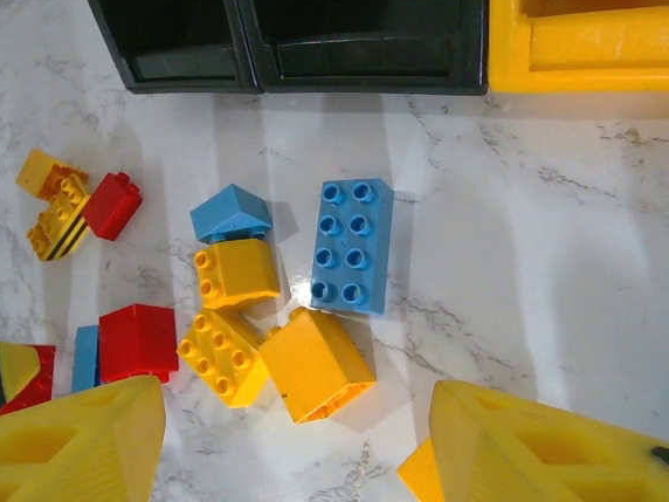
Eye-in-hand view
**To set a cup at the far right of the pair in the image, next to which object should it go, the long blue brick near column 351, row 245 or the red brick near column 138, row 341?
A) the long blue brick
B) the red brick**
A

**Suppose the red brick near column 138, row 341 is centered in the frame; which way should the camera turn to center the long blue brick near column 351, row 245 instead, right or left?
A) left
B) right**
B

